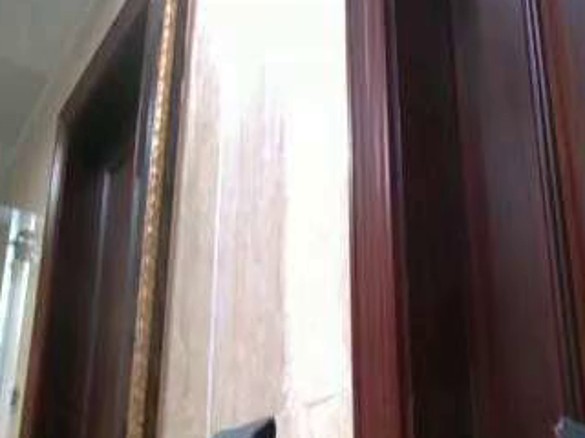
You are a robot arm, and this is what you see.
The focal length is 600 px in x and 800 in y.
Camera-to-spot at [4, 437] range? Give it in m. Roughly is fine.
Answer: 1.9 metres.
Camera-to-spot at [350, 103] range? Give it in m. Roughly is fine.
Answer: 0.8 metres.
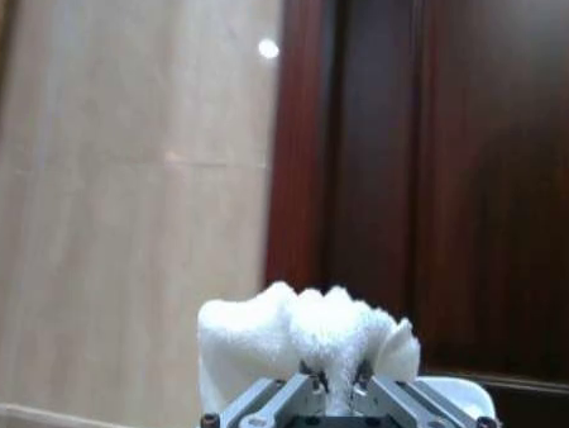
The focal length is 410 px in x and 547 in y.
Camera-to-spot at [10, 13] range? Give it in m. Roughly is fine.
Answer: 0.6 metres.
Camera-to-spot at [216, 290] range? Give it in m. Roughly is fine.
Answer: 0.6 metres.
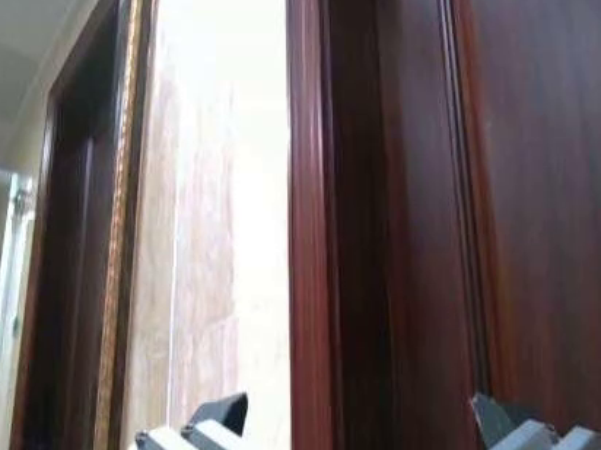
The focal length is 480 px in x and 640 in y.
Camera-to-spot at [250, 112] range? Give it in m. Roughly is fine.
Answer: 0.8 metres.
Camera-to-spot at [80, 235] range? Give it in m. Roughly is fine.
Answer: 1.8 metres.
